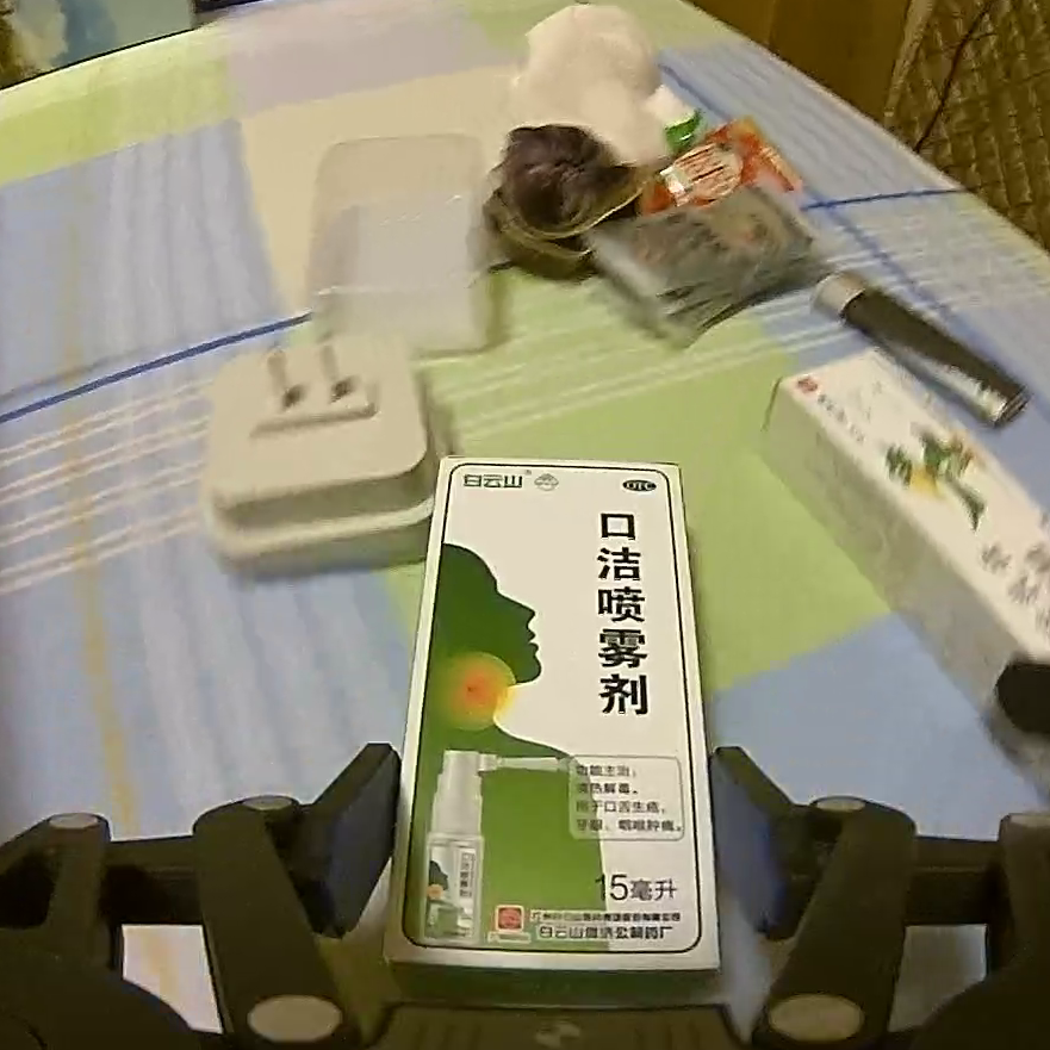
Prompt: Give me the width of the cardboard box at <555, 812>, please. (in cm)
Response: 5.2 centimeters

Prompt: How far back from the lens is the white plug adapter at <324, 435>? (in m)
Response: 0.210 meters

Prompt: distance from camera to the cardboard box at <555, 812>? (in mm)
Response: 144 millimeters

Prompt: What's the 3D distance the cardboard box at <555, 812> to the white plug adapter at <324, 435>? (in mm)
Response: 112 millimeters

